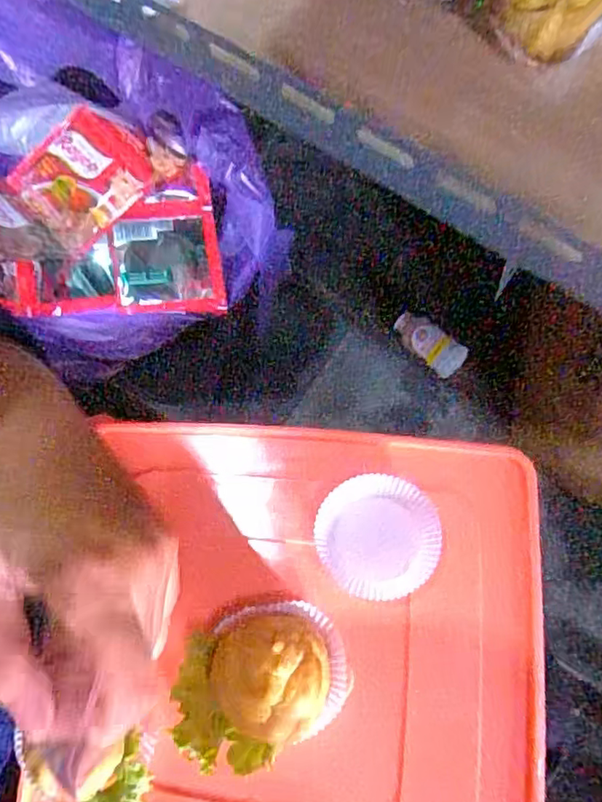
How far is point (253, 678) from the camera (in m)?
0.291
